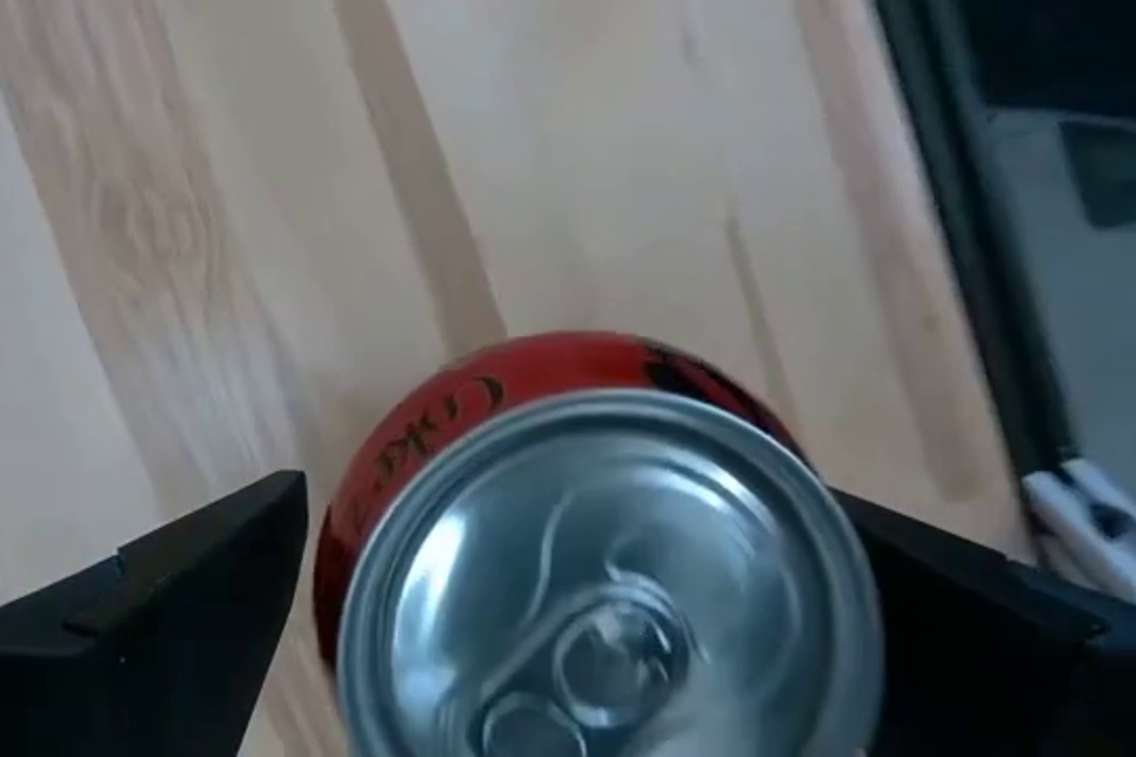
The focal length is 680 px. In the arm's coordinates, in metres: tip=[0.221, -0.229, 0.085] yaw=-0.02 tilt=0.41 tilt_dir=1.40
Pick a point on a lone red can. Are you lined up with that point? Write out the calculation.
Lone red can: at (602, 558)
Spot straight below the gripper: (533, 505)
Offset right in the picture ≈ 0.002 m
Offset up in the picture ≈ -0.002 m
Picture right, in the arm's axes = (cos(yaw), sin(yaw)) = (cos(-0.02), sin(-0.02)) = (1.000, -0.020)
Picture up, in the arm's axes = (-sin(yaw), cos(yaw)) = (0.020, 1.000)
Move = offset right × picture right + offset up × picture up = 0.002 × (1.000, -0.020) + (-0.002) × (0.020, 1.000) = (0.002, -0.002) m
New position = tip + move = (0.221, -0.229) + (0.002, -0.002) = (0.223, -0.231) m
Length of the move = √(0.002² + (-0.002)²) = 0.003 m
Lined up (within 0.02 m)? 0.003 < 0.02, so yes
